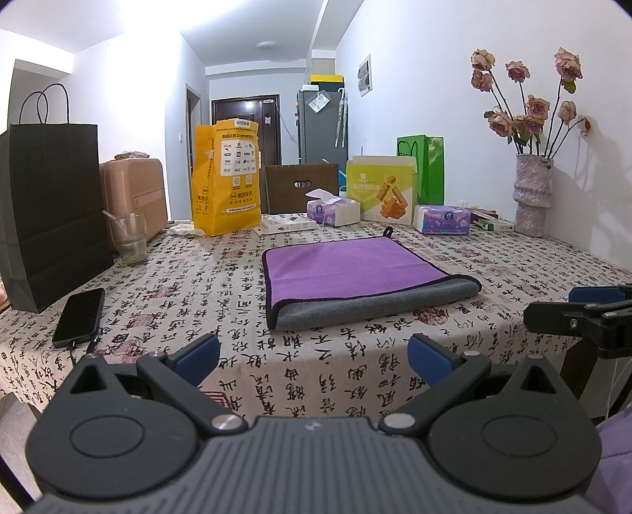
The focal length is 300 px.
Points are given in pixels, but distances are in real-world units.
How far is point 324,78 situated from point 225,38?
151.5 cm

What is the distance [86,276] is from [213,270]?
284mm

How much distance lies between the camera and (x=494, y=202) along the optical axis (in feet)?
3.357

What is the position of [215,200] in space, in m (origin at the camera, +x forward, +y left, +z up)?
(0.739, 0.261, 0.167)

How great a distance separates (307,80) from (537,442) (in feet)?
16.934

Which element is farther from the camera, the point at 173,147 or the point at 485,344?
the point at 173,147

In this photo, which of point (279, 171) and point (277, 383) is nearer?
point (277, 383)

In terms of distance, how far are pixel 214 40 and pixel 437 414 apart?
4.433 meters

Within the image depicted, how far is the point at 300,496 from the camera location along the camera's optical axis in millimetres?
38

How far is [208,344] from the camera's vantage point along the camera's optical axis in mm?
127

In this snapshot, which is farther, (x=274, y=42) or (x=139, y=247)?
(x=274, y=42)

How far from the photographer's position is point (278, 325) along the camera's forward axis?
319mm

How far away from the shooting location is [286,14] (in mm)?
2517

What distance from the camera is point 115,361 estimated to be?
26.1 centimetres

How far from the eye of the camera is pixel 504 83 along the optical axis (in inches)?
31.15

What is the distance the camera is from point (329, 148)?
3.330 m

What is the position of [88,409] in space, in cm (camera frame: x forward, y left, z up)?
(5.0, 5.5, -3.6)
